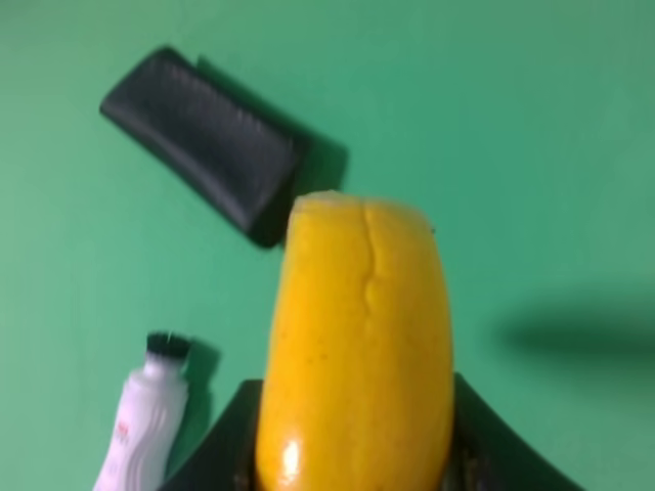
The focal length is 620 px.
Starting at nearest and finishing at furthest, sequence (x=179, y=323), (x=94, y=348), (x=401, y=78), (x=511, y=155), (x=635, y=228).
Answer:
(x=635, y=228) → (x=511, y=155) → (x=401, y=78) → (x=179, y=323) → (x=94, y=348)

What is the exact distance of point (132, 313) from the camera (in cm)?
45.4

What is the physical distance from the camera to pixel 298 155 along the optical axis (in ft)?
1.166

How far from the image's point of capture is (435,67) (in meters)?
0.351

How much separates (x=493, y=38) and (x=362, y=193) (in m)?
0.109

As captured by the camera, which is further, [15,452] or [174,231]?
[15,452]

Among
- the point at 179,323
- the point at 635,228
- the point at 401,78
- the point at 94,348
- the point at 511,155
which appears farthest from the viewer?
the point at 94,348

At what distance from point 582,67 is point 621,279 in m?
0.106

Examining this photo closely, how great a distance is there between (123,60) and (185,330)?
0.780 feet

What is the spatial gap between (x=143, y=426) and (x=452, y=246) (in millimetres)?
208

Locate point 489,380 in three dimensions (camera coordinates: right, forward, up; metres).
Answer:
(0.078, 0.304, -0.065)

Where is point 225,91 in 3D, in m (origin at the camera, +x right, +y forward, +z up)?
(-0.064, 0.387, 0.096)

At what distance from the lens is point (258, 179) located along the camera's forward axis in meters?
0.358

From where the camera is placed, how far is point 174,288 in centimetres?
43.3

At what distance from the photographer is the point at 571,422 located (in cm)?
28.1

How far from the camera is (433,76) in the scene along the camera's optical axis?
0.351 meters

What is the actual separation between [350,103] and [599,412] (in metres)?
0.218

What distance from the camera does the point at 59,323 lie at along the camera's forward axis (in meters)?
0.499

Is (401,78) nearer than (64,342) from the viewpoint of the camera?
Yes

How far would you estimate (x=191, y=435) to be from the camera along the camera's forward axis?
39.7 centimetres

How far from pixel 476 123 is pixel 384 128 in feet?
0.183

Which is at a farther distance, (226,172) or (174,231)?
(174,231)

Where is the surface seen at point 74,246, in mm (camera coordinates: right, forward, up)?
(-205, 507, 1)
